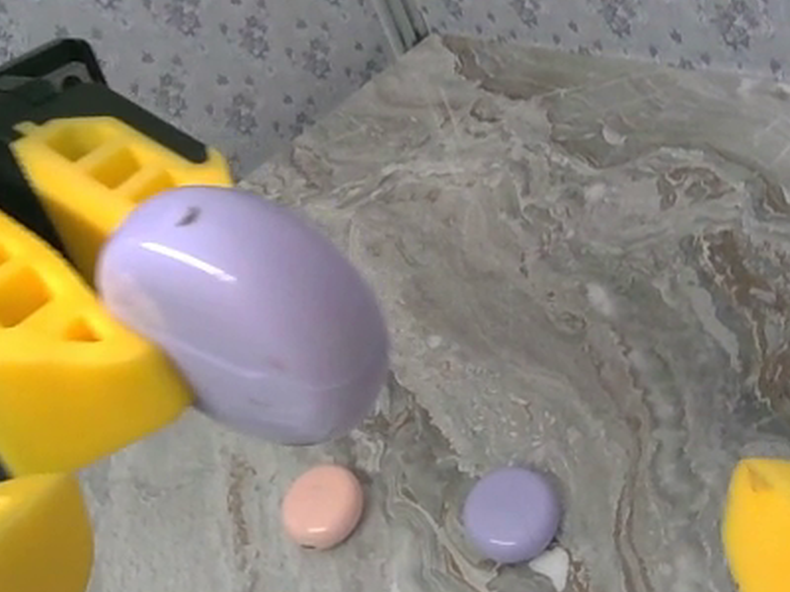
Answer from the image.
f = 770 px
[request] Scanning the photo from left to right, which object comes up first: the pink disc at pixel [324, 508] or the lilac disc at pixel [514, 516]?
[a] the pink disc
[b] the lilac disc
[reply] [a]
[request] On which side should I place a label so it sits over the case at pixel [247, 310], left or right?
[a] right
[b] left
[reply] [b]
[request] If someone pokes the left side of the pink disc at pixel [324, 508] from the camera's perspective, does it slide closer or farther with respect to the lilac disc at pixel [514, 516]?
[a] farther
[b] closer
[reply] [b]
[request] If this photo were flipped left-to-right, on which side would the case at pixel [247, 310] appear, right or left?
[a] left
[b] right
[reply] [b]
